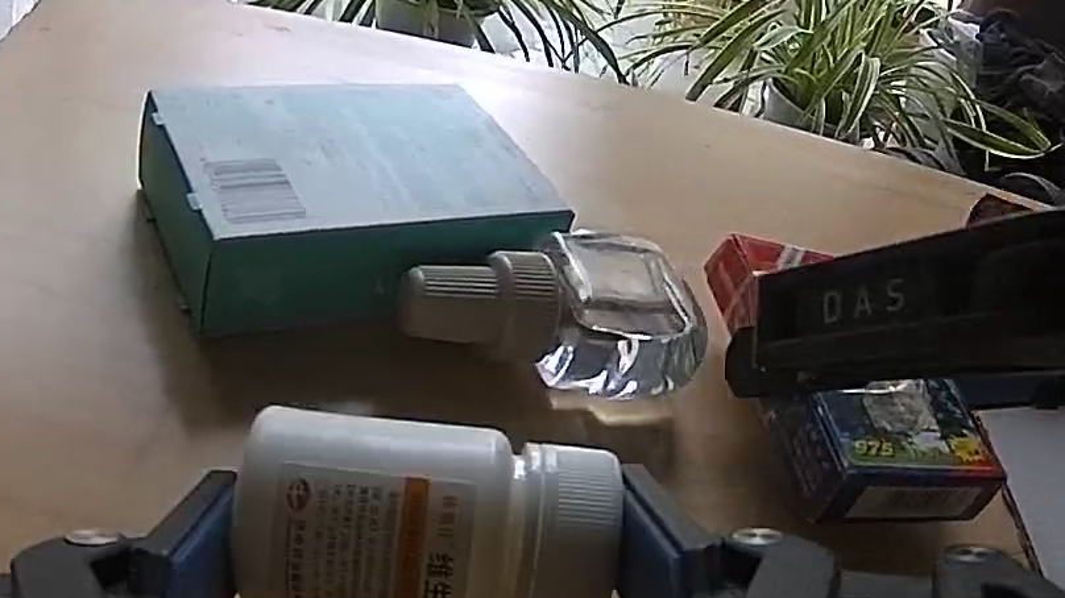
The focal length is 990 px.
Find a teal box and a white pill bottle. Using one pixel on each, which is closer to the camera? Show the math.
Teal box: at (297, 203), depth ≈ 22.8 cm
White pill bottle: at (363, 518), depth ≈ 12.9 cm
Depths: 12.9 < 22.8
Answer: white pill bottle
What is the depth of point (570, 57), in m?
1.156
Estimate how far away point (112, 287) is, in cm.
23.5
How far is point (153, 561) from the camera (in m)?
0.108
